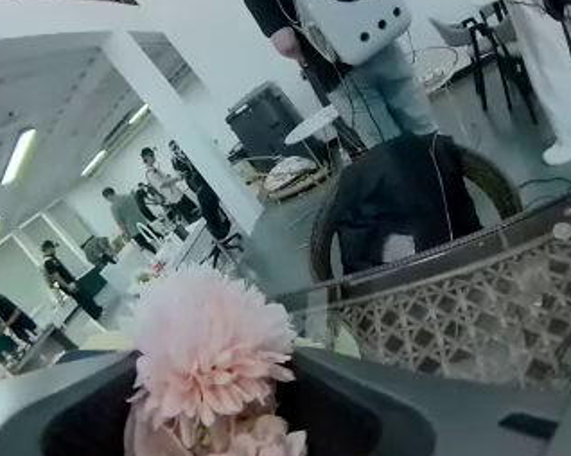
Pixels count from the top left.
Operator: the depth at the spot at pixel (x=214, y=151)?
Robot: around 253 cm
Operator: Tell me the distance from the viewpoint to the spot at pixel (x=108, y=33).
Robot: around 176 cm
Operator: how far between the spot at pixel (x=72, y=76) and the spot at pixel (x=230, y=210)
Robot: around 246 cm
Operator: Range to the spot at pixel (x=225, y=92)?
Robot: around 286 cm
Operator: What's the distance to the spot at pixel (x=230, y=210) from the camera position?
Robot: around 278 cm
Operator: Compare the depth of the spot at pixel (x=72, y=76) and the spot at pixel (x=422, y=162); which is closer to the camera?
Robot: the spot at pixel (x=422, y=162)
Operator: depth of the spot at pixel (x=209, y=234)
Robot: around 215 cm
